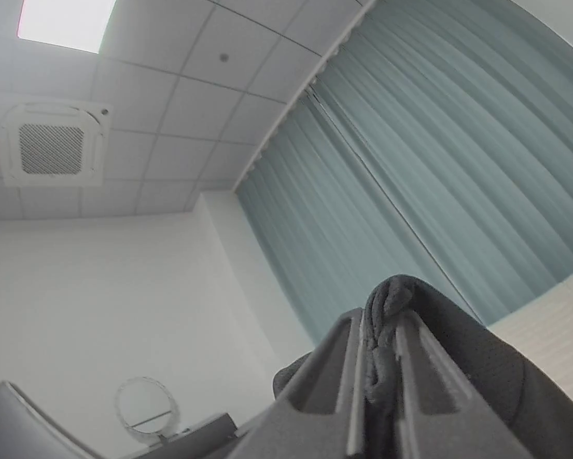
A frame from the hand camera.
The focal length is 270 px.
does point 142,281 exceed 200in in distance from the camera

no

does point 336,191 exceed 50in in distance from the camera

yes

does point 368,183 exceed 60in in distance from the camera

yes

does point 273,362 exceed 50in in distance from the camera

yes

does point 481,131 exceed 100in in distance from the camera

no

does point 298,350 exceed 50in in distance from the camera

yes

